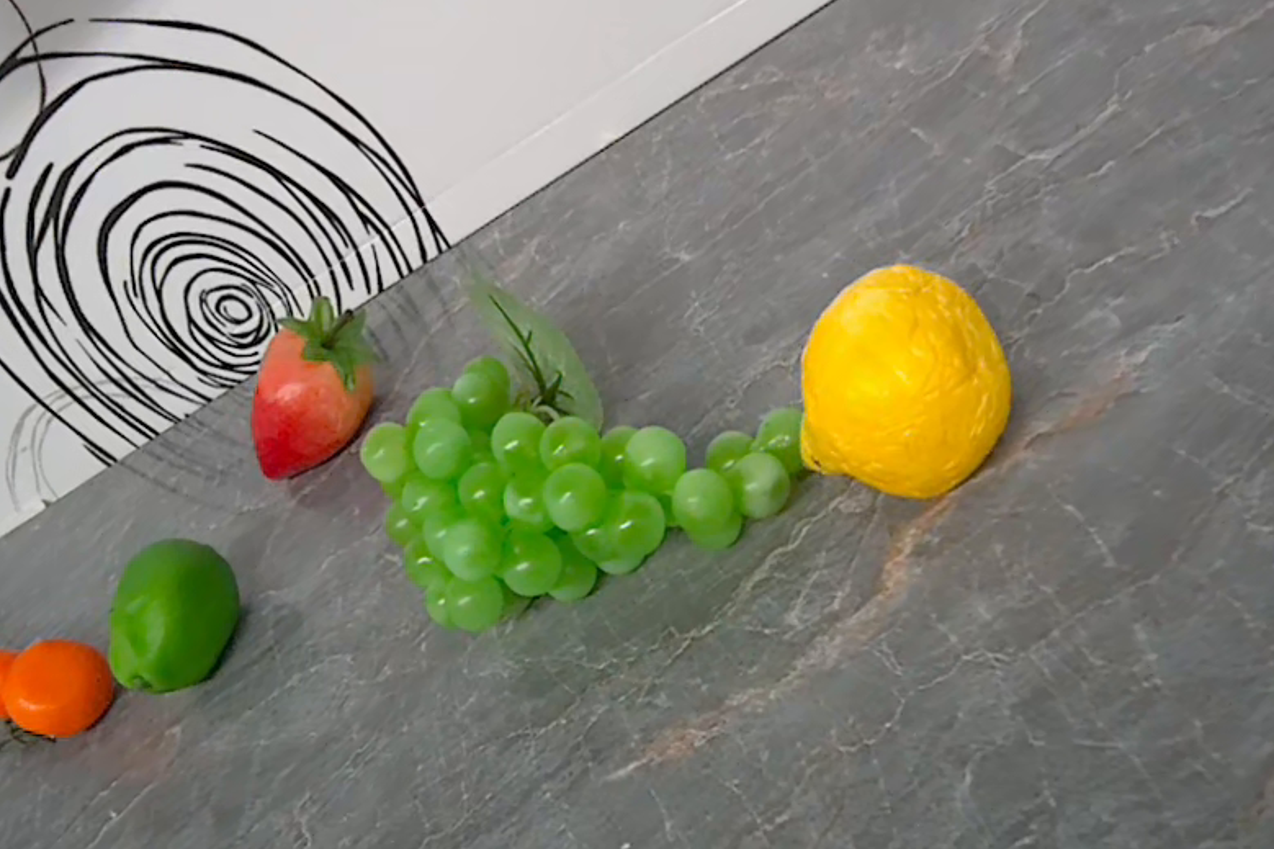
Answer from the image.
Query: After a left-right flip of the image, is the small yellow fruit near (903, 381) to the right or left of the strawberry near (309, 403)?
Result: Left
Query: Towing the strawberry near (309, 403) and the small yellow fruit near (903, 381) away from the lens together, is the small yellow fruit near (903, 381) the trailing one?
Result: Yes
Query: Would the small yellow fruit near (903, 381) need a longer hook than the strawberry near (309, 403) to pull it in to the camera?
Result: No
Query: To tow the small yellow fruit near (903, 381) toward the nearer side edge of the picture, do you pull it left?
Result: No
Query: Relative to the strawberry near (309, 403), is steering to the left a move away from or toward it?
Result: Toward
